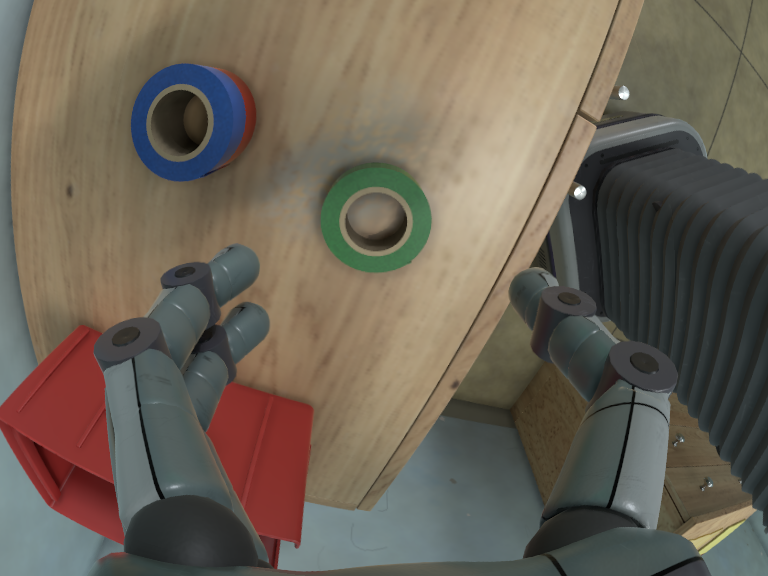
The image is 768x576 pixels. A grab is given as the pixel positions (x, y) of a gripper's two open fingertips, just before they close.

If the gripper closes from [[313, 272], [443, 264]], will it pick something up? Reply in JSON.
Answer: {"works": false, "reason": "slips"}

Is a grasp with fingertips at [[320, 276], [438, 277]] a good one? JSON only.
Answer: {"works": false, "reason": "slips"}

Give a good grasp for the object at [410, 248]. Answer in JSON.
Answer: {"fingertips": [[307, 218], [446, 214]]}

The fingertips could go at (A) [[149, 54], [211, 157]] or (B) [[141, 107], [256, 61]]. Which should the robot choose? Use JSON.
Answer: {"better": "B", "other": "finger_hits_object"}

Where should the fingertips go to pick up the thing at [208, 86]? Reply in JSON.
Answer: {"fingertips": [[198, 49], [208, 187]]}

